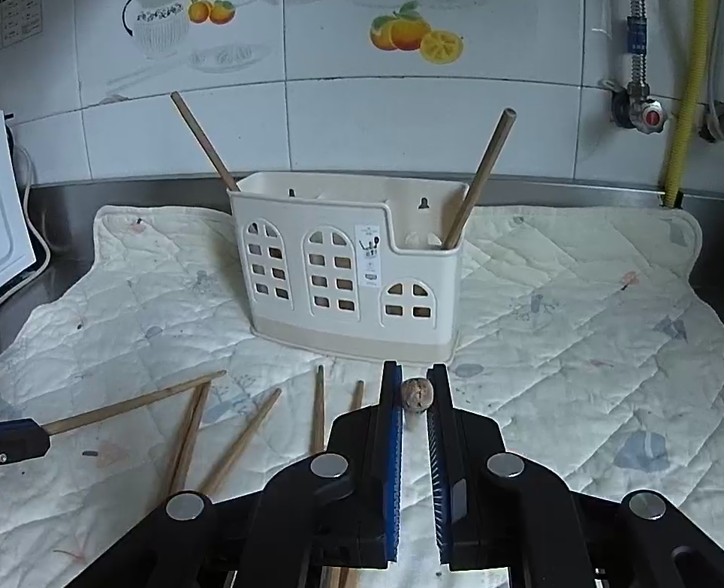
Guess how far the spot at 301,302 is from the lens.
~39 centimetres
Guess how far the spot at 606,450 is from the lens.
~28 centimetres
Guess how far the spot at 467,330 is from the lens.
~42 centimetres
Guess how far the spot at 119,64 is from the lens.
~50 centimetres
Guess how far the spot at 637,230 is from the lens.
~45 centimetres
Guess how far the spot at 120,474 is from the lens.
~28 centimetres
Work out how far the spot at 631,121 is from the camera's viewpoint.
~38 centimetres
